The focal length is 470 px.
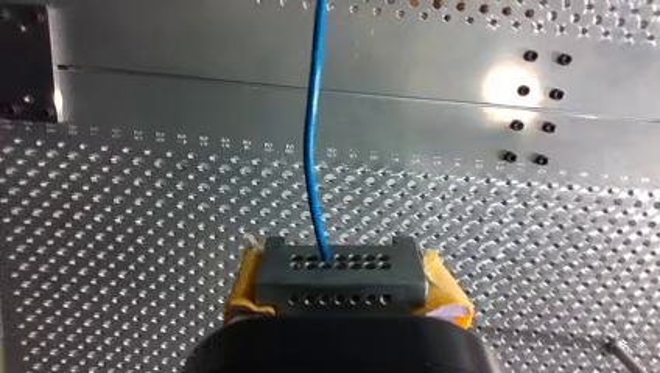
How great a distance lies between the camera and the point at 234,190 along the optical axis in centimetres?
45.2

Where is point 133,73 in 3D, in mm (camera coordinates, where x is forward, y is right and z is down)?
(418, -177, -112)

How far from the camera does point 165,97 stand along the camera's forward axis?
1.394 ft

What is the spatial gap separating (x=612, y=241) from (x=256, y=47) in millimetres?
392

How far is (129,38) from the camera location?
1.342 ft

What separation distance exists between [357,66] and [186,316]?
1.015 ft

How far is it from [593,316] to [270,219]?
35.3cm

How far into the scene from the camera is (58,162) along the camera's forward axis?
44.3 centimetres

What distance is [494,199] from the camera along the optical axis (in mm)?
455

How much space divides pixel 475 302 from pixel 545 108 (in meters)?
0.20

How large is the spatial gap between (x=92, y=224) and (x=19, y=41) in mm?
175

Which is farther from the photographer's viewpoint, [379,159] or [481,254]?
[481,254]

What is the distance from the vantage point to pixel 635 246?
0.47 m

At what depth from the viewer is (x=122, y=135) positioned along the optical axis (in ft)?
1.43

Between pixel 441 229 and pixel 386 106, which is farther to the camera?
pixel 441 229

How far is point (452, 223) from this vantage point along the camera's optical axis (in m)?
0.46

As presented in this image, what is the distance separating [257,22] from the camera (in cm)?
40.5

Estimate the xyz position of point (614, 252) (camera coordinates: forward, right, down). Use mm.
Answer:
(473, 283, 53)

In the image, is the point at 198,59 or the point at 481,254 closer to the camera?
the point at 198,59

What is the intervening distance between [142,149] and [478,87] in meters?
0.31

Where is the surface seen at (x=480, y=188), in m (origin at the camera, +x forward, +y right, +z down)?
(0.451, 0.143, -0.010)
